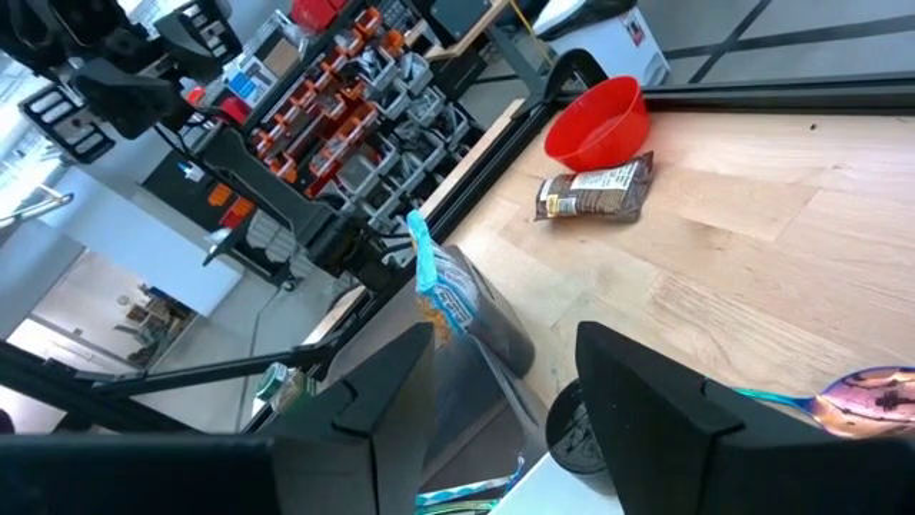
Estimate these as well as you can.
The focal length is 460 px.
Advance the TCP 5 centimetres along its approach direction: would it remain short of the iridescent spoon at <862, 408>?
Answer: Yep.
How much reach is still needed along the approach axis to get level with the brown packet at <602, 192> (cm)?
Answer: Close to 34.7 centimetres.
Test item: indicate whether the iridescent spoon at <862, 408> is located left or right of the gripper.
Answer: That's right.
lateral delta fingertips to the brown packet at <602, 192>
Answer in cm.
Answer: Approximately 12.7 centimetres right.
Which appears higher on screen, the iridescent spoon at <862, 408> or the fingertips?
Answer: In the 2D image, the fingertips appear higher than the iridescent spoon at <862, 408>.
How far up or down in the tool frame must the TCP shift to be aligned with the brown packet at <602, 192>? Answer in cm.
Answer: You'd move 4.0 centimetres down.
